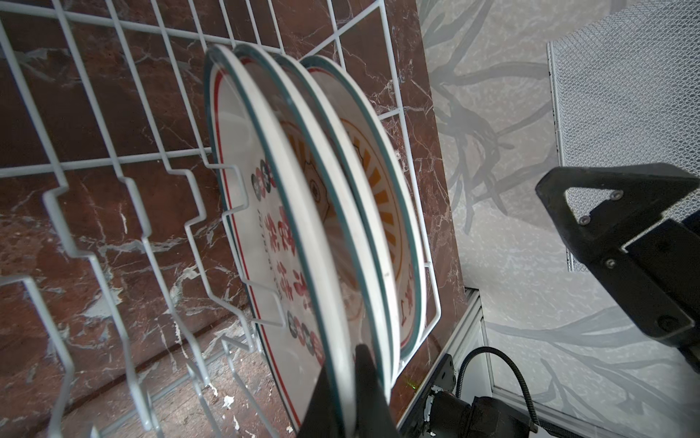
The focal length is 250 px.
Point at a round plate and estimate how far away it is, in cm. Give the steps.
Location: (385, 163)
Endpoints: (333, 62), (423, 327)
Size in the image = sqrt((423 - 333)^2 + (327 - 62)^2) = 280 px
Actual size ≈ 11.7 cm
Distance = focal length * actual size / size in the image = 250 * 11.7 / 280 = 10.4 cm
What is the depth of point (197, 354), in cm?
20.3
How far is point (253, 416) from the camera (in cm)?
23.2
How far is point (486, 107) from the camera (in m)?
0.528
